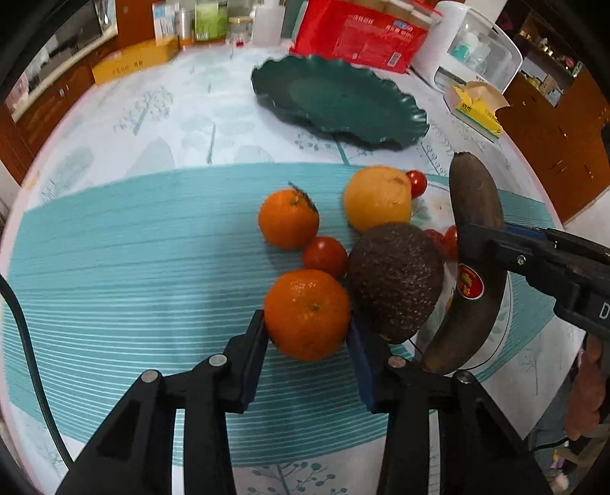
What's the distance to the avocado located at 397,280 from the camera position? Approx. 11.3 cm.
Is the tangerine located at 307,314 nearer the camera than the spot at 148,264, or is it the reverse? The tangerine located at 307,314.
Is the spot at 235,312 or is the spot at 453,120 the farther one from the camera? The spot at 453,120.
